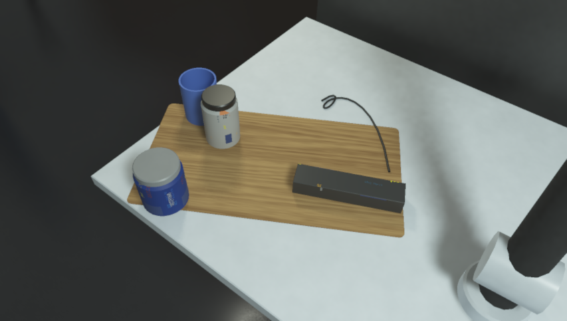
| depth difference (the point at x=81, y=120 farther than the point at x=116, y=194) | 1.375 metres |
| farther item, the jar seen at x=220, y=116 vs the point at x=199, y=315 | The point at x=199, y=315 |
| farther of the point at x=120, y=132 and the box seen at x=350, y=188 | The point at x=120, y=132 |
| the point at x=4, y=168 compared to the point at x=356, y=309, nearer | The point at x=356, y=309 |
| measured distance the box seen at x=350, y=188 to the point at x=199, y=315 | 1.014 metres |
